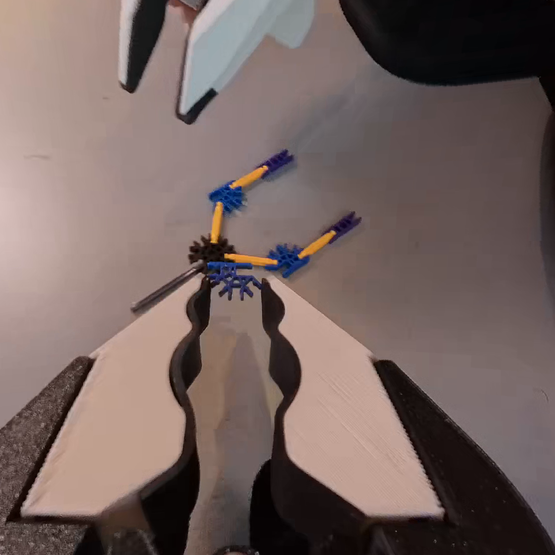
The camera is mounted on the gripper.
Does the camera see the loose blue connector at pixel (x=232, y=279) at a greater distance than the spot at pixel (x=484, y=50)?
nope

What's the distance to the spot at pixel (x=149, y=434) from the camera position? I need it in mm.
71 millimeters

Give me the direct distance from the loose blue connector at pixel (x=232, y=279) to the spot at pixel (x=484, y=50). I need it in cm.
24.6 centimeters

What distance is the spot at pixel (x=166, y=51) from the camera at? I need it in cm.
26.6 centimeters

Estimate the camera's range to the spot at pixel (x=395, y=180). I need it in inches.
9.5 inches

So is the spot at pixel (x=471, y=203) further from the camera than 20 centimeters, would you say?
yep

